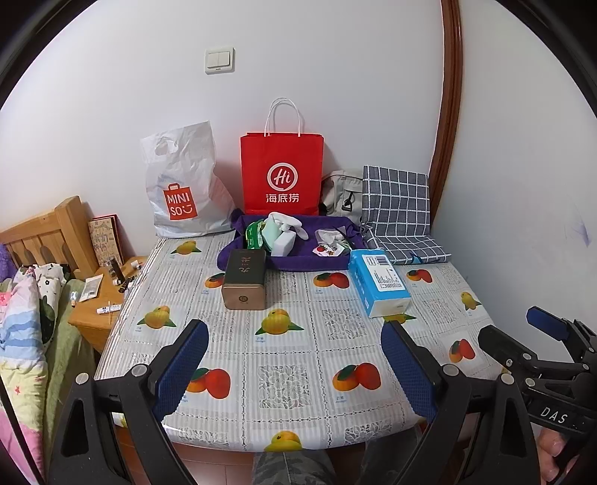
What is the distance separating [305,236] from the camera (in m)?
0.62

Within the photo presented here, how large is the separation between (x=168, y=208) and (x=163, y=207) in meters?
0.02

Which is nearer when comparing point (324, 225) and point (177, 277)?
point (177, 277)

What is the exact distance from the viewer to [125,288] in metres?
0.66

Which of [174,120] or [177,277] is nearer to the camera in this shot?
[177,277]

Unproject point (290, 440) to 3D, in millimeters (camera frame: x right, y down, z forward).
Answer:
(-6, 254, 248)

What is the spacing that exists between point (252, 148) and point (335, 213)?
321mm

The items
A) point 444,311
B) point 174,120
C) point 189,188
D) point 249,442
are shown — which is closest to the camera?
point 249,442

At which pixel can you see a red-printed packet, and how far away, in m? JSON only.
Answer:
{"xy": [328, 248], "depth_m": 0.581}

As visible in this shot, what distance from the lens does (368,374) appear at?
33.7 cm

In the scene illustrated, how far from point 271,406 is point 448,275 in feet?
1.87

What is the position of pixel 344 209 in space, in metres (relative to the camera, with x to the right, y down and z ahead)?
(0.156, -0.154, 0.690)

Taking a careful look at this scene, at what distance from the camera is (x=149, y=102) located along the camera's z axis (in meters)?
0.50

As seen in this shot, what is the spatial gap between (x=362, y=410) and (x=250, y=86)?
82.5 centimetres

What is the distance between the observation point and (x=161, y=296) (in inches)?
17.49

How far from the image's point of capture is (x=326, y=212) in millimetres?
746

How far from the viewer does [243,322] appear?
0.41 meters

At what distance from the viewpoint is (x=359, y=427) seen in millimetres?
263
